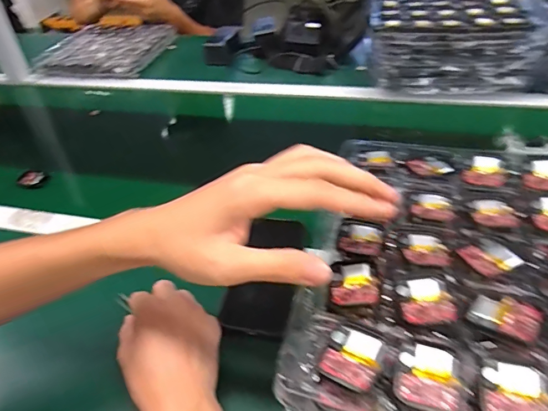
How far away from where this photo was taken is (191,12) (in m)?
1.277

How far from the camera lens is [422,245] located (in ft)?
1.092

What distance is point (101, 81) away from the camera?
3.137 ft

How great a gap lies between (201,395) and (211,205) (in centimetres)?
17.3

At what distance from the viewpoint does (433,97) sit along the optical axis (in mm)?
810

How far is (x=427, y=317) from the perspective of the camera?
0.930ft

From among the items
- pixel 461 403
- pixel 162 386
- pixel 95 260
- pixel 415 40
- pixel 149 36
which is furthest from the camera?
pixel 149 36

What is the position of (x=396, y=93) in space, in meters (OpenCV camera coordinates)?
(0.231, -0.213, 0.810)

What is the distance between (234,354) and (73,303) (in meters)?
0.186

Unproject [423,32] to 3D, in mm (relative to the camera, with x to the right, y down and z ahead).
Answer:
(262, -304, 756)

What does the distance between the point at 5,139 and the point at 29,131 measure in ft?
0.356

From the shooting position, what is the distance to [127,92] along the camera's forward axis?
3.157ft

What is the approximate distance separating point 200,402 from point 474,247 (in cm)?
24.9

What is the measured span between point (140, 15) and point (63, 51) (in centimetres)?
23.7

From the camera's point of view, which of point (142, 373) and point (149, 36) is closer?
point (142, 373)

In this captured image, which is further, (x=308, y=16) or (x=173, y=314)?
(x=308, y=16)

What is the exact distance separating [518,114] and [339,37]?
0.419 m

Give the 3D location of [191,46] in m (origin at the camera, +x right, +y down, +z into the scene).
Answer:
(-0.207, -0.398, 1.028)

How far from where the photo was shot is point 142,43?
103.5cm

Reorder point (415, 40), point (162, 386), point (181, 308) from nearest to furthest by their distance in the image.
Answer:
1. point (162, 386)
2. point (181, 308)
3. point (415, 40)

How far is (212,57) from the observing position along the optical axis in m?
0.981

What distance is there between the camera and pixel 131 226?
0.292m

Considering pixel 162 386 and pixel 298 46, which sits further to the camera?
pixel 298 46
